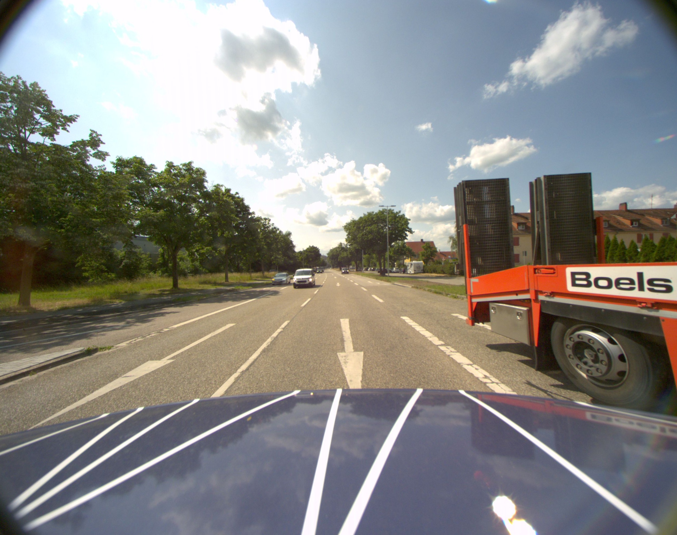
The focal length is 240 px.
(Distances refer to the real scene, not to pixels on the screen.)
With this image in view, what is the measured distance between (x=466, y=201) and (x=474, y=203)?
0.16 metres

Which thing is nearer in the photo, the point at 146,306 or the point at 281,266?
the point at 146,306

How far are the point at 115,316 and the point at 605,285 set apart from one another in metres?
15.5

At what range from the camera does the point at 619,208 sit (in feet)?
138

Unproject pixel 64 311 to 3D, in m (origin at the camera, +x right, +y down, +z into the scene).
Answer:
(-12.59, 1.90, 10.88)

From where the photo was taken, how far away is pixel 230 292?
1985 centimetres

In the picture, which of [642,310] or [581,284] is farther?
[581,284]

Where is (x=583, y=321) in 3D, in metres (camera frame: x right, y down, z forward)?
(2.45, 0.52, 2.39)

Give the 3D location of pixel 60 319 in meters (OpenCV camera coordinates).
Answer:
(-11.08, 1.94, 9.42)

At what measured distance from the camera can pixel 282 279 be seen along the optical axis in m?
28.6

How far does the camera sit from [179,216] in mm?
17203

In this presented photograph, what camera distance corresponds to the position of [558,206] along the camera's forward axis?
444 centimetres

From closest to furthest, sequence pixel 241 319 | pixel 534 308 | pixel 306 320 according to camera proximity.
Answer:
pixel 534 308, pixel 306 320, pixel 241 319

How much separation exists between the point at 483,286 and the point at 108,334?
400 inches

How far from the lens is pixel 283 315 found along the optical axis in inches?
352

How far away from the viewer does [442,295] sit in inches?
491

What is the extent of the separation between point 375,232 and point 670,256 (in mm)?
25249

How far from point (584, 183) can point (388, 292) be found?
11.6 metres

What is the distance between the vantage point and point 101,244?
12.0 m

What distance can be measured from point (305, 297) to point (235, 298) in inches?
201

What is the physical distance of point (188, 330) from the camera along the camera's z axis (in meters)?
7.21

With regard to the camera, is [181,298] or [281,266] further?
[281,266]

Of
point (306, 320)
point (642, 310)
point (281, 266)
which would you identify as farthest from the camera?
point (281, 266)
